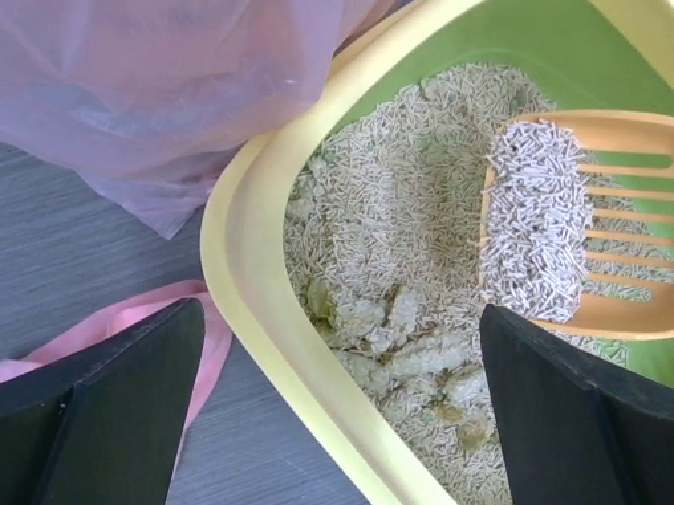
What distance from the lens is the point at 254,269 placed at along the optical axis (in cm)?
19.4

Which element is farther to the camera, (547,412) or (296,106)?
(296,106)

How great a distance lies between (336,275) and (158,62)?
7.12 inches

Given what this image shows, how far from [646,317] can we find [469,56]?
20.0 centimetres

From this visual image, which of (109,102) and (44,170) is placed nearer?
(109,102)

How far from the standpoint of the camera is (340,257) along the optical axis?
1.029 feet

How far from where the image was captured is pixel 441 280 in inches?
13.13

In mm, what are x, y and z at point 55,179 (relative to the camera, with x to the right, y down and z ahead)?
(-184, -48, 342)

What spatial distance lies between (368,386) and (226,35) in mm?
233

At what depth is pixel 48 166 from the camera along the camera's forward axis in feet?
1.123

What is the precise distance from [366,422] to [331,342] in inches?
4.42

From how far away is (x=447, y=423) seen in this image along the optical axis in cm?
32.3

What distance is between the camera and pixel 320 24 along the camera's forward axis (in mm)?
160

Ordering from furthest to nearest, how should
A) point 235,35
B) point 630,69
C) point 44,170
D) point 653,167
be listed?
point 44,170, point 630,69, point 653,167, point 235,35

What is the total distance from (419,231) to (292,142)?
0.505 feet

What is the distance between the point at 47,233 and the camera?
339 mm

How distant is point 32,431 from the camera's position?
0.228ft

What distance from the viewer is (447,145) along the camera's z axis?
13.73 inches

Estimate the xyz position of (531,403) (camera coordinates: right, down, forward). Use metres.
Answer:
(0.041, 0.032, 0.109)

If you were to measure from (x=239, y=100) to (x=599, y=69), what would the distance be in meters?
0.241

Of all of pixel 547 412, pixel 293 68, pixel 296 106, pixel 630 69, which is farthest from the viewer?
pixel 630 69

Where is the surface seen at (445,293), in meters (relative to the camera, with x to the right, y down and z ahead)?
(0.069, 0.026, 0.331)

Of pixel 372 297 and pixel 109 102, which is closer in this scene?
pixel 109 102
